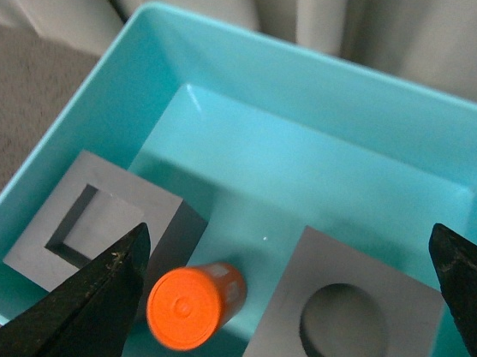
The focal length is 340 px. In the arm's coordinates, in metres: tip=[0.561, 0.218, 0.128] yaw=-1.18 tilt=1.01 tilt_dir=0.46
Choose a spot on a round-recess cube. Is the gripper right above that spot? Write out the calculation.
Round-recess cube: at (323, 268)
Spot straight below the gripper: (287, 282)
Error right in the picture ≈ 0.022 m
Error up in the picture ≈ 0.008 m
Picture right, in the arm's axes = (cos(yaw), sin(yaw)) = (cos(-1.18), sin(-1.18)) = (0.381, -0.925)
Picture up, in the arm's axes = (-sin(yaw), cos(yaw)) = (0.925, 0.381)
Move = error right * picture right + error up * picture up = 0.022 * (0.381, -0.925) + 0.008 * (0.925, 0.381) = (0.016, -0.017) m
Goal = tip + move = (0.561, 0.218) + (0.016, -0.017) = (0.577, 0.201) m
Length of the move = sqrt(0.016^2 + (-0.017)^2) = 0.023 m
Lined up (within 0.02 m)? 0.023 >= 0.02, so no
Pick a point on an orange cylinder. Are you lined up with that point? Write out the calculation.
Orange cylinder: at (185, 310)
Spot straight below the gripper: (287, 282)
Error right in the picture ≈ -0.060 m
Error up in the picture ≈ -0.016 m
Picture right, in the arm's axes = (cos(yaw), sin(yaw)) = (cos(-1.18), sin(-1.18)) = (0.381, -0.925)
Picture up, in the arm's axes = (-sin(yaw), cos(yaw)) = (0.925, 0.381)
Move = error right * picture right + error up * picture up = -0.060 * (0.381, -0.925) + (-0.016) * (0.925, 0.381) = (-0.038, 0.049) m
Goal = tip + move = (0.561, 0.218) + (-0.038, 0.049) = (0.523, 0.267) m
Length of the move = sqrt((-0.038)^2 + 0.049^2) = 0.062 m
Lined up (within 0.02 m)? 0.062 >= 0.02, so no
